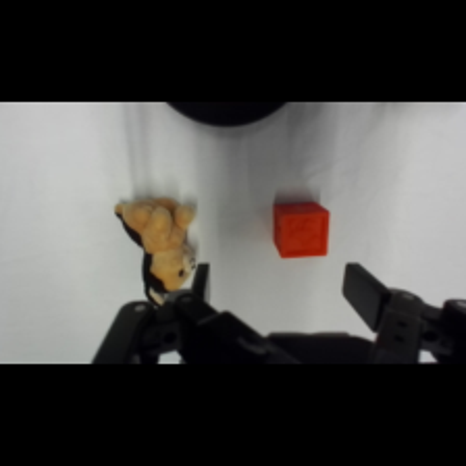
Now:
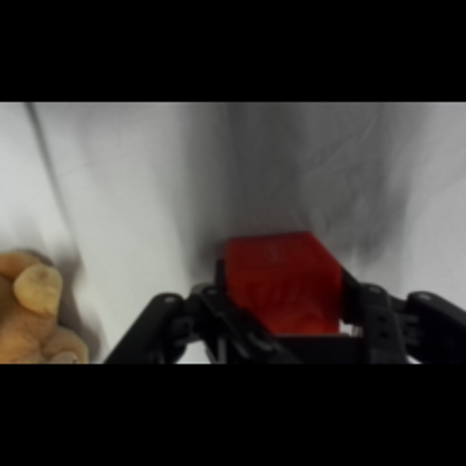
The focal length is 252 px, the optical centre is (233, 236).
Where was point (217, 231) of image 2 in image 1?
[272, 197]
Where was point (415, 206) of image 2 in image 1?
[367, 194]
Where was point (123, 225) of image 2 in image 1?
[224, 189]
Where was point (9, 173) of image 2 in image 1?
[172, 157]
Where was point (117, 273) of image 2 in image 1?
[215, 215]
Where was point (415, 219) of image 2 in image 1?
[367, 200]
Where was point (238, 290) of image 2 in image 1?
[290, 217]
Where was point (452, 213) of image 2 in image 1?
[384, 199]
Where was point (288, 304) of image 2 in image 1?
[309, 226]
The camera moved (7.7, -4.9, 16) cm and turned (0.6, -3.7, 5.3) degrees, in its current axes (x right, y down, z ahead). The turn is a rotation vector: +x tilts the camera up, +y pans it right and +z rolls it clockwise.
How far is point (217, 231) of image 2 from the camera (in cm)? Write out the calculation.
In image 1: (272, 197)
Lens distortion: small
Without the rotation = (272, 197) rotated by (-0.6, 3.7, -5.3) degrees = (285, 195)
Parallax in x = 285 - 217 = 68 px
Pixels from centre = 285 - 233 = 52 px
Depth = (focal length * move right - pixels from centre * move ahead) / parallax = (252 * 7.7 - 52 * 16) / 68 = (1940.4 - 832) / 68 = 1108.4 / 68 = 16.3 cm
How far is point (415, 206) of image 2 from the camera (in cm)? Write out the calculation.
In image 1: (367, 194)
Lens distortion: small
Without the rotation = (367, 194) rotated by (-0.6, 3.7, -5.3) degrees = (384, 182)
Parallax in x = 384 - 415 = -31 px
Pixels from centre = 384 - 233 = 151 px
Depth = (focal length * move right - pixels from centre * move ahead) / parallax = (252 * 7.7 - 151 * 16) / (-31) = (1940.4 - 2416) / (-31) = -475.6 / (-31) = 15.3 cm
